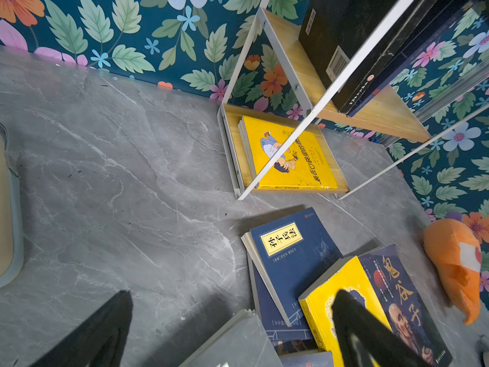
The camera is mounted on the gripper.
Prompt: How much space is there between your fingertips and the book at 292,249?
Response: about 10.7 in

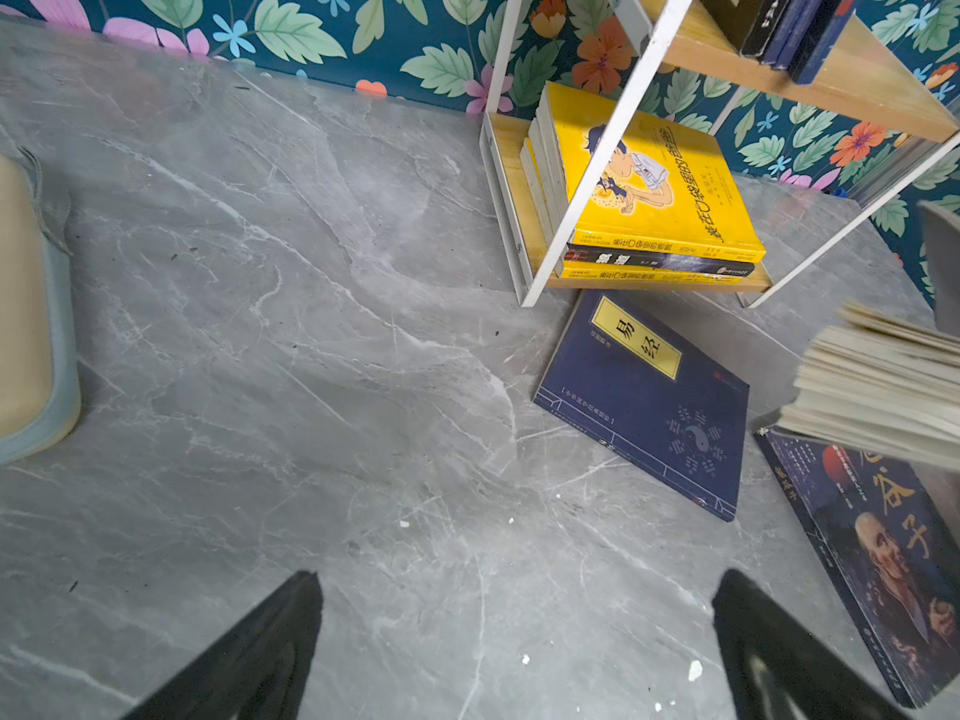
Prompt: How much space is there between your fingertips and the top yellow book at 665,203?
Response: about 13.9 in

